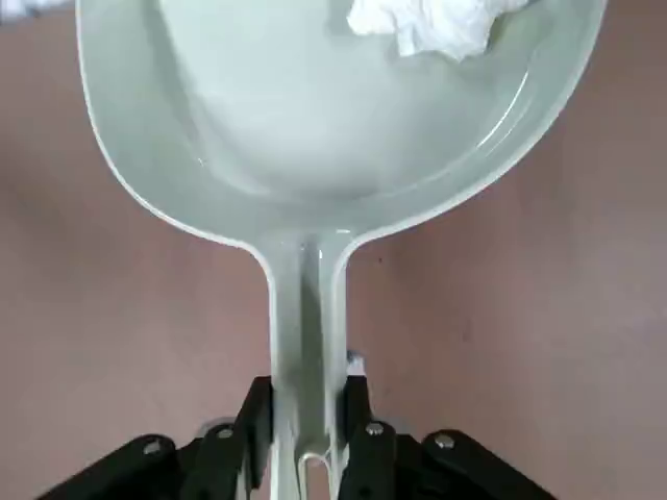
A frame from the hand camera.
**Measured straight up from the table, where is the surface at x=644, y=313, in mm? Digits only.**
0

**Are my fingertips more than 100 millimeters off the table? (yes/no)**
yes

